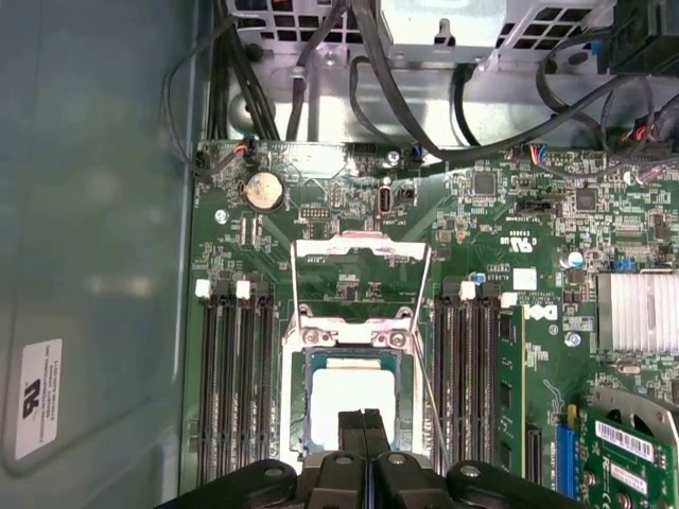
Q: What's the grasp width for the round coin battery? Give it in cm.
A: 2.2
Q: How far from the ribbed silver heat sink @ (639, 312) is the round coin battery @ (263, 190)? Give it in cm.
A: 21.2
